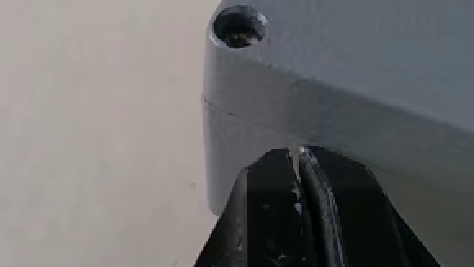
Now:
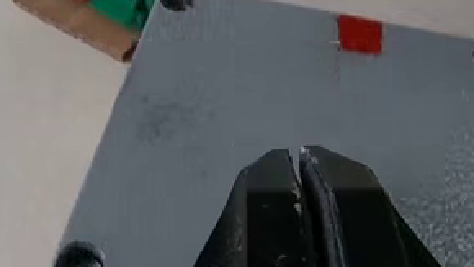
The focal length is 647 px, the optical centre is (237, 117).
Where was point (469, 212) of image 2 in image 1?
out of view
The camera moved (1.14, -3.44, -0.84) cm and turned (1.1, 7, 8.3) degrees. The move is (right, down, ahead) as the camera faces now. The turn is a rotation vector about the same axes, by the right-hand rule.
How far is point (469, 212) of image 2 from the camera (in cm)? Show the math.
Same point in image 1: out of view, so can't triangulate
Estimated depth ≈ 11.6 cm
